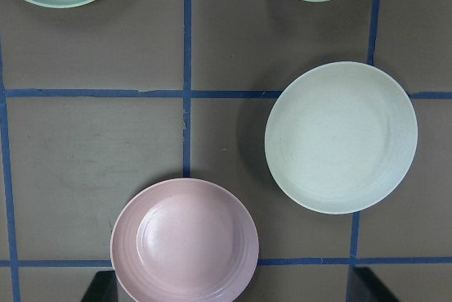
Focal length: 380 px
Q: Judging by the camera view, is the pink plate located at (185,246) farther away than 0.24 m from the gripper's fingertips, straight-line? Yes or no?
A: yes
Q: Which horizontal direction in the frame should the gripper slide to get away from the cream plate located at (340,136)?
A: left
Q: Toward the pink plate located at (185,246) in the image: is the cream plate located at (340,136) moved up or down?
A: down
